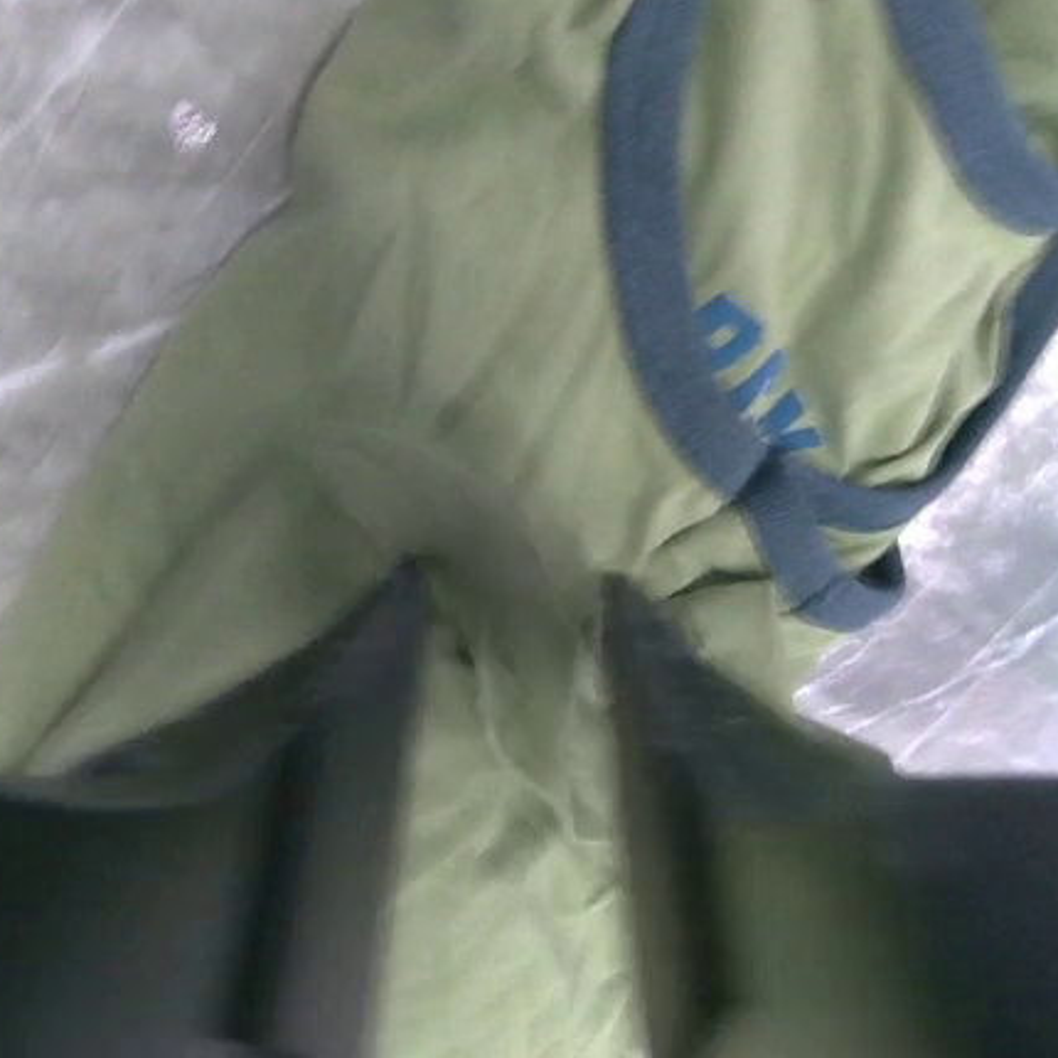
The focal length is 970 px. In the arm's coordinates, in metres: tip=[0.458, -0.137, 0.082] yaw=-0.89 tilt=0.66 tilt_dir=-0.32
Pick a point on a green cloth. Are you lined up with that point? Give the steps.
Green cloth: at (397, 382)
Where the gripper would land, going straight down: (379, 451)
Gap right in the image: about 0.006 m
Gap up in the image: about 0.012 m
Image right, in the arm's axes = (cos(yaw), sin(yaw)) = (cos(-0.89), sin(-0.89)) = (0.629, -0.777)
Image up, in the arm's axes = (-sin(yaw), cos(yaw)) = (0.777, 0.629)
Move = gap right * image right + gap up * image up = 0.006 * (0.629, -0.777) + 0.012 * (0.777, 0.629) = (0.013, 0.003) m
Goal = tip + move = (0.458, -0.137) + (0.013, 0.003) = (0.471, -0.134) m
Length of the move = sqrt(0.013^2 + 0.003^2) = 0.013 m
Lined up (within 0.02 m)? 0.013 < 0.02, so yes
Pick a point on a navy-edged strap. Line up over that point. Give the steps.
Navy-edged strap: at (1032, 195)
Where the gripper would land, going straight down: (379, 451)
Gap right in the image: about 0.170 m
Gap up in the image: about 0.028 m
Image right, in the arm's axes = (cos(yaw), sin(yaw)) = (cos(-0.89), sin(-0.89)) = (0.629, -0.777)
Image up, in the arm's axes = (-sin(yaw), cos(yaw)) = (0.777, 0.629)
Move = gap right * image right + gap up * image up = 0.170 * (0.629, -0.777) + 0.028 * (0.777, 0.629) = (0.129, -0.114) m
Goal = tip + move = (0.458, -0.137) + (0.129, -0.114) = (0.587, -0.251) m
Length of the move = sqrt(0.129^2 + (-0.114)^2) = 0.172 m
Lined up before the move (within 0.02 m)? 0.172 >= 0.02, so no
